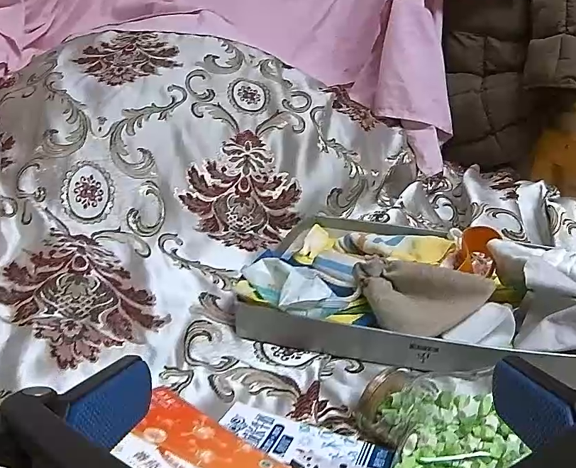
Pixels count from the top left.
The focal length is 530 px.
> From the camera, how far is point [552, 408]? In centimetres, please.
approx. 10.2 centimetres
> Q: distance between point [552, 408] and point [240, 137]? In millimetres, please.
approx. 648 millimetres
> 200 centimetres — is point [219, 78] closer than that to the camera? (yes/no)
yes
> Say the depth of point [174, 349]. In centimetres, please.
approx. 42.4 centimetres
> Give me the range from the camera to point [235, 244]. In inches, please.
approx. 25.0 inches
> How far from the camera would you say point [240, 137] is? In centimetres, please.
approx. 71.6 centimetres
